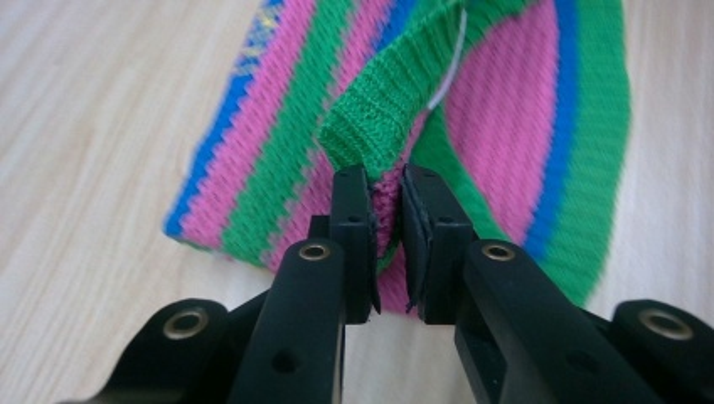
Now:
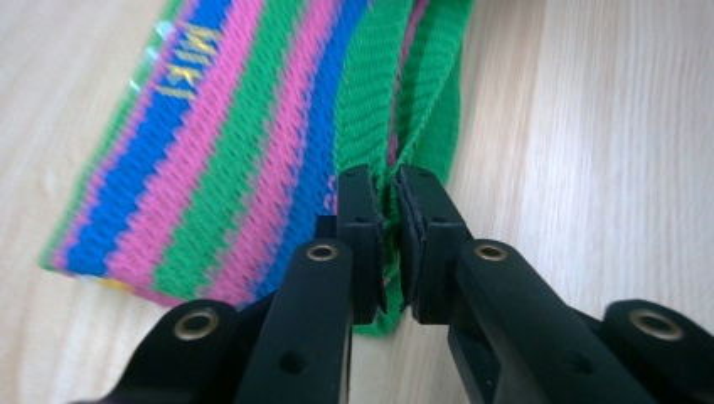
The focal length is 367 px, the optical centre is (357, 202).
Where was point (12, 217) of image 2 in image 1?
[154, 205]
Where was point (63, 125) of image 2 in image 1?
[193, 117]
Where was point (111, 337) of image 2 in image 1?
hidden
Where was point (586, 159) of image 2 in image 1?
out of view
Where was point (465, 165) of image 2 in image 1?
[640, 147]
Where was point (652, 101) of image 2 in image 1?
out of view
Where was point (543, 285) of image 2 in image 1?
on the gripper
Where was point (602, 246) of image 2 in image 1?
out of view
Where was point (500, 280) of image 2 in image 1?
on the gripper
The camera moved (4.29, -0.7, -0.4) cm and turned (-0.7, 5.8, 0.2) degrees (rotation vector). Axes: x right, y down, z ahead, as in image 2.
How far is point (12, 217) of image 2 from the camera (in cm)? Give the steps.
Same point in image 1: (154, 205)
Lens distortion: small
Corrected for the turn = (154, 205) rotated by (0.7, -5.8, -0.2) degrees = (102, 201)
Disparity in x = 102 - 12 = 90 px
Pixels from centre = 102 - 357 = -255 px
Depth = (focal length · move right - pixels from centre · move ahead) / disparity = (367 · 4.29 - (-255) · (-0.4)) / 90 = (1574.43 - 102) / 90 = 1472.43 / 90 = 16.4 cm
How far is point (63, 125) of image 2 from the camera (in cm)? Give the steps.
Same point in image 1: (193, 117)
Lens distortion: small
Corrected for the turn = (193, 117) rotated by (0.7, -5.8, -0.2) degrees = (145, 108)
Disparity in x = 145 - 63 = 82 px
Pixels from centre = 145 - 357 = -212 px
Depth = (focal length · move right - pixels from centre · move ahead) / disparity = (367 · 4.29 - (-212) · (-0.4)) / 82 = (1574.43 - 84.8) / 82 = 1489.63 / 82 = 18.2 cm
